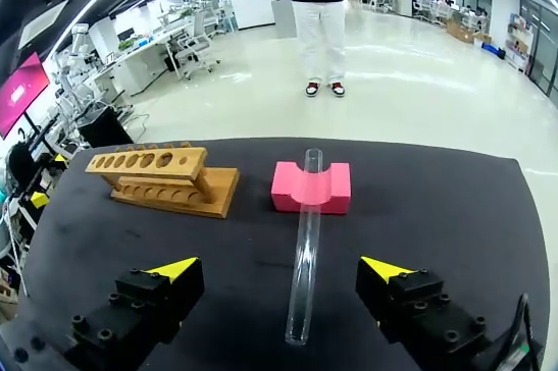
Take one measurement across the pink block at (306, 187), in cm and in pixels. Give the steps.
Actual span ~ 7.6 cm
Edge pixels: (272, 187), (350, 188)
Span in the image = sqrt((350 - 272)**2 + (188 - 187)**2) = 78 px
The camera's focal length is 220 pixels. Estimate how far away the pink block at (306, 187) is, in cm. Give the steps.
Distance from the camera = focal length * actual span / span in the image = 220 * 7.6 / 78 = 21.4 cm
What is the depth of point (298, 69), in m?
2.159
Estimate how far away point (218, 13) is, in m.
3.678
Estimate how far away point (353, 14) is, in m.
3.604
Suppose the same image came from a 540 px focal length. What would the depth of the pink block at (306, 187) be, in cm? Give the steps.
Distance from the camera = focal length * actual span / span in the image = 540 * 7.6 / 78 = 52.6 cm
